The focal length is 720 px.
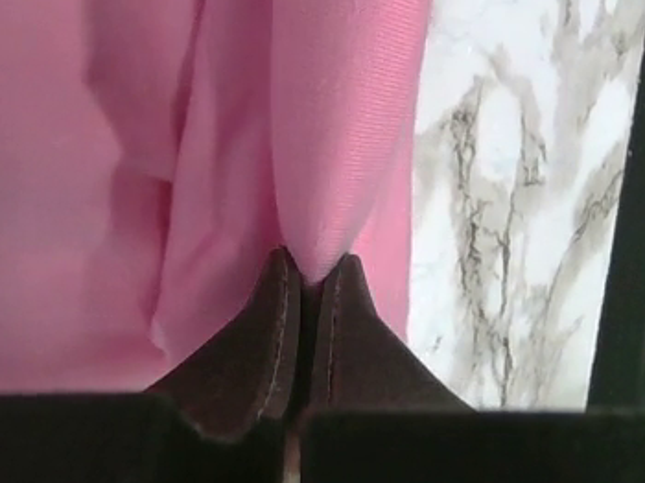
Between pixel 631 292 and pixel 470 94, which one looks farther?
pixel 631 292

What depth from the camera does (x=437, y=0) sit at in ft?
0.706

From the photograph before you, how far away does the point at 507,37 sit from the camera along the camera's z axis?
24.0cm

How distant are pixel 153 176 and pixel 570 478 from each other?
0.489 feet

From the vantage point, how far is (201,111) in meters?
0.163

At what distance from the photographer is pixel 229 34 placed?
0.156 meters

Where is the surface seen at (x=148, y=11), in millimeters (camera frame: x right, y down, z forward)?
(-39, -52, 160)

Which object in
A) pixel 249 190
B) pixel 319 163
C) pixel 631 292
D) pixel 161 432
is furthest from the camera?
pixel 631 292

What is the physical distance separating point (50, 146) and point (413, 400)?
0.353ft

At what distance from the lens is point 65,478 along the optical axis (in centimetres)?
3.3

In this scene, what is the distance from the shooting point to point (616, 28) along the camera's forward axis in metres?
0.281

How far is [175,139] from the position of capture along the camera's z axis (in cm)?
17.1

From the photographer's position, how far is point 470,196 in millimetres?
248

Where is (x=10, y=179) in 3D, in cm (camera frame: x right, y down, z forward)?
(-6.5, -1.3, 15.1)

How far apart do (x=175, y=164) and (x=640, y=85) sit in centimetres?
22.4

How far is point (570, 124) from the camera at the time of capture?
27.6cm

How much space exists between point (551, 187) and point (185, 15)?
16.9 cm

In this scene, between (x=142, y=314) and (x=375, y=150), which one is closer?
(x=375, y=150)

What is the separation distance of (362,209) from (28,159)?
0.235 feet

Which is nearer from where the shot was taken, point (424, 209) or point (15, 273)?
point (15, 273)

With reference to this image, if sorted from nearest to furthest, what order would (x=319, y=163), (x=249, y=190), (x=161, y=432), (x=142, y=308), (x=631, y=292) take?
(x=161, y=432)
(x=319, y=163)
(x=249, y=190)
(x=142, y=308)
(x=631, y=292)

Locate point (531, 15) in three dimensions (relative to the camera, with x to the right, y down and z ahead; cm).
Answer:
(7.4, -8.0, 24.6)
